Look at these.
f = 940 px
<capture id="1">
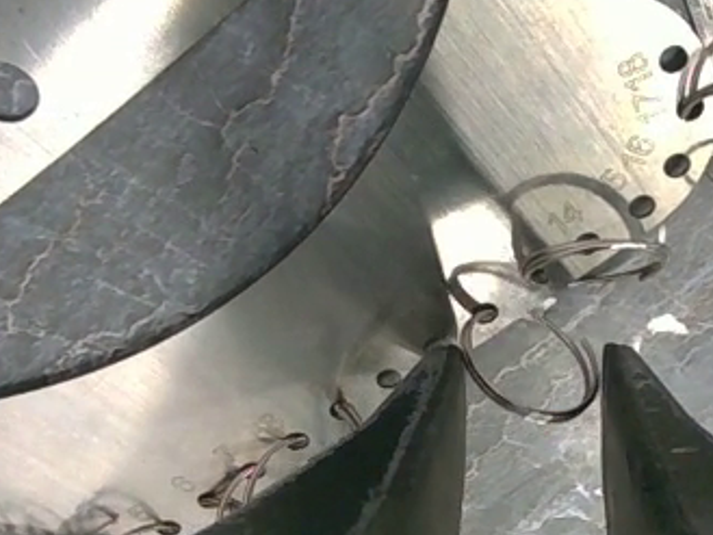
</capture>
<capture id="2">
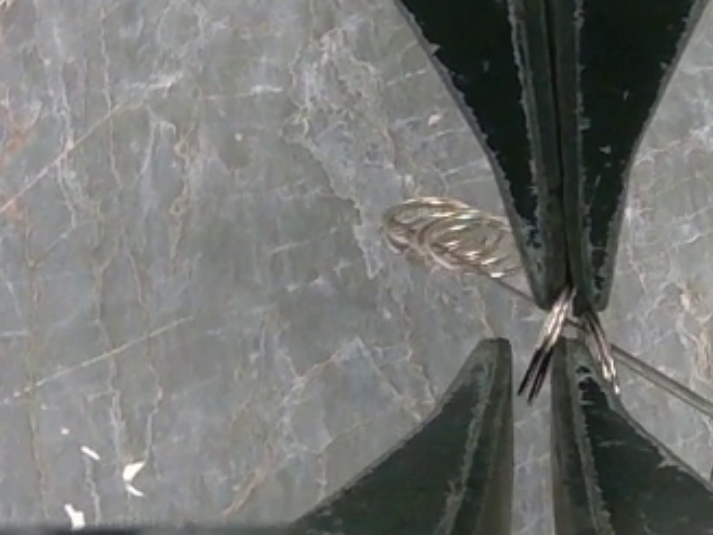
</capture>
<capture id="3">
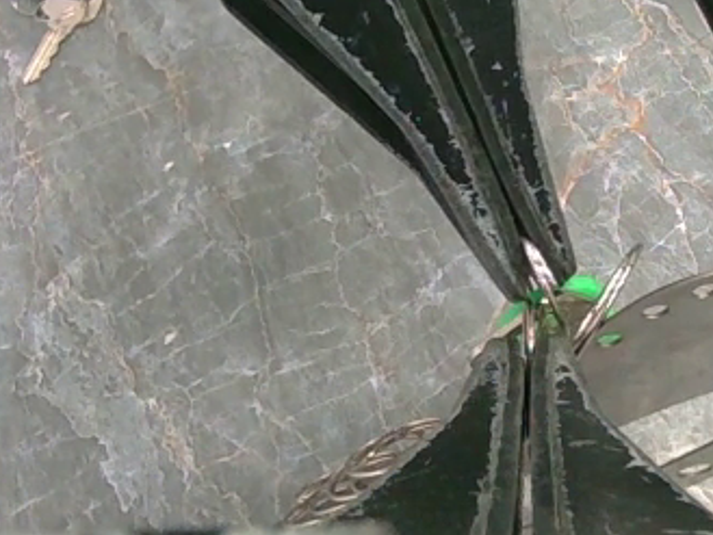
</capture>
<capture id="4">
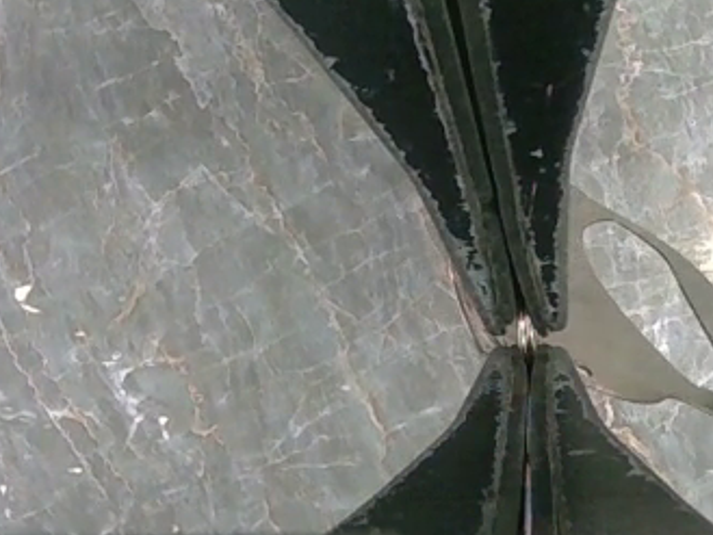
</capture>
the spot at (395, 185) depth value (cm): 35.0
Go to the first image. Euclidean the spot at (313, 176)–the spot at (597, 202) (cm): 4.3
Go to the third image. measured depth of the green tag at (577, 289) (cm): 15.1
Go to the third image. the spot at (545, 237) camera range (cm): 14.5
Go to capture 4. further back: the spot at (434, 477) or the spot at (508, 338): spot at (508, 338)
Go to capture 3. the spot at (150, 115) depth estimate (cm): 39.7
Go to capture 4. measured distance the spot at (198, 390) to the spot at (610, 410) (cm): 16.1
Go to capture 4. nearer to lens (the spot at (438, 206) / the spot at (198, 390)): spot at (438, 206)
